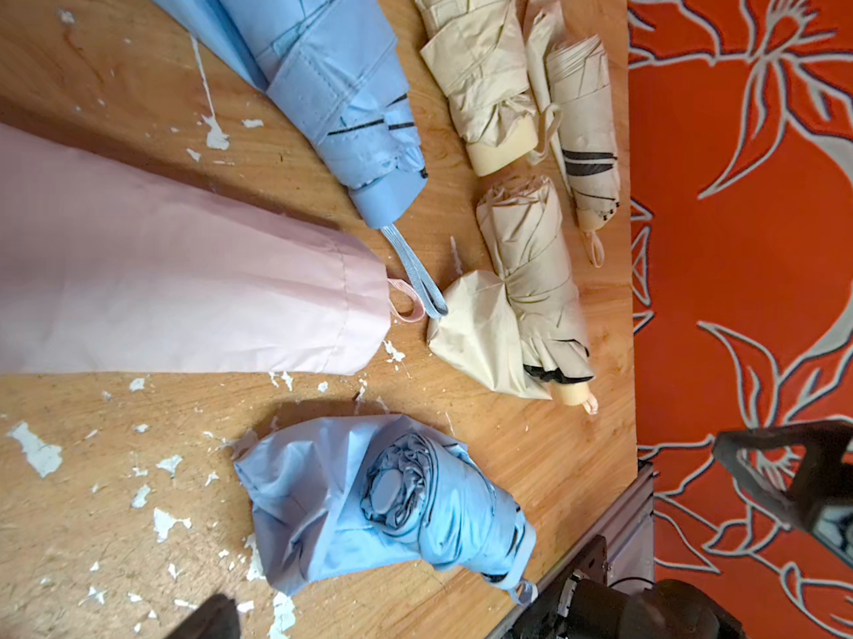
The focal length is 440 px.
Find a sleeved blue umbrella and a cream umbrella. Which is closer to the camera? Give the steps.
Sleeved blue umbrella: pixel (309, 40), depth: about 18.8 cm
Cream umbrella: pixel (475, 48), depth: about 27.6 cm
Depths: 18.8 < 27.6
Closer to the camera: sleeved blue umbrella
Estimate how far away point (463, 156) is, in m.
0.329
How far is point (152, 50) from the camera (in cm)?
18.1
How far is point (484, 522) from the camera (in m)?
0.272
